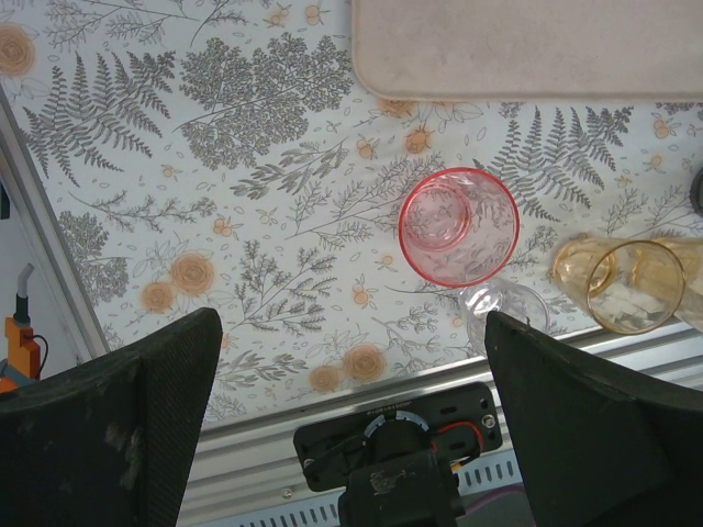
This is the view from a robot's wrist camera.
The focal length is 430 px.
Do you know how far the fingertips are from the pale pink rectangular tray @ x=441, y=49? In centimeters, please. Tell me briefly.
29.4 cm from the fingertips.
